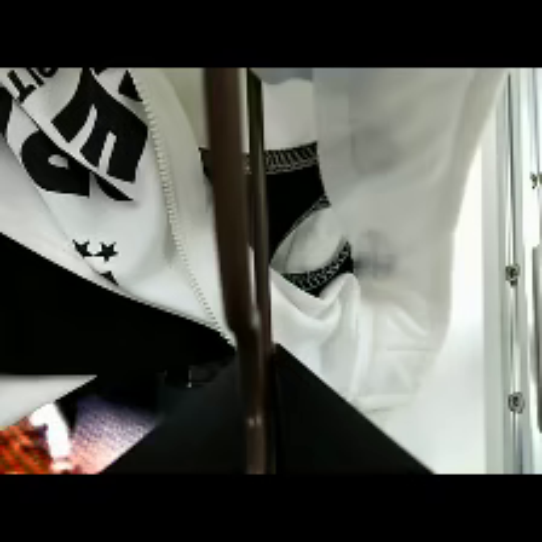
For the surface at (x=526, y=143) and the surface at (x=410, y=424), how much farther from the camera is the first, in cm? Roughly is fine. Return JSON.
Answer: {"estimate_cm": 6}
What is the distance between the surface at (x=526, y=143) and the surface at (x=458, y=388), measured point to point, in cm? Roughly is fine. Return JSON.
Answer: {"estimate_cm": 15}
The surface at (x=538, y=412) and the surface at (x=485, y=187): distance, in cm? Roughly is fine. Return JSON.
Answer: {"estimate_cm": 12}
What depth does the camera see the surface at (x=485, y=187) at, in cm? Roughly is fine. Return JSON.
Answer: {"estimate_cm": 32}
